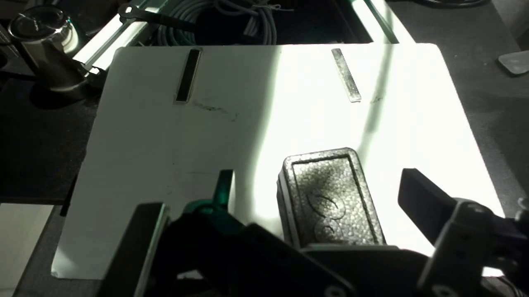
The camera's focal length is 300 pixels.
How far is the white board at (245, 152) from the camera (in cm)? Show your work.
True size ≈ 30.1 cm
Endpoints: (81, 165), (473, 136)
Size in pixels = √((473 - 81)² + (165 - 136)²) = 393 px
Distance = focal length · true size / size in pixels = 300 · 30.1 / 393 = 23.0 cm
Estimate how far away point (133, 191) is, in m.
0.217
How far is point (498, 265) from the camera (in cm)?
11.6
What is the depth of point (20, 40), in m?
0.269
